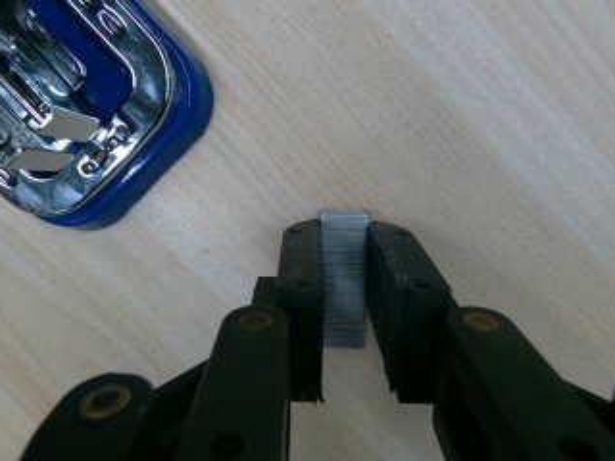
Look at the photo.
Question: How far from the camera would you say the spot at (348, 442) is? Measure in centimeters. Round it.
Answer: 12 cm

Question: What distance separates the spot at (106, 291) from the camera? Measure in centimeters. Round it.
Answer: 12 cm

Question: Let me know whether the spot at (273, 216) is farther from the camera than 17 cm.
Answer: Nope

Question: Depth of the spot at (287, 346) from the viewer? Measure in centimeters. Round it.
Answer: 6 cm

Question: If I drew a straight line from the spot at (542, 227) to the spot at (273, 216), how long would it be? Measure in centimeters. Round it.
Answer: 7 cm

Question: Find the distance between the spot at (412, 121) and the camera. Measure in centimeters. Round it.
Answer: 11 cm

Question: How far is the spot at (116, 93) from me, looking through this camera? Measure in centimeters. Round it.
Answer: 10 cm

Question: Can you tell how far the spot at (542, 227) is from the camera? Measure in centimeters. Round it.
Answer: 11 cm

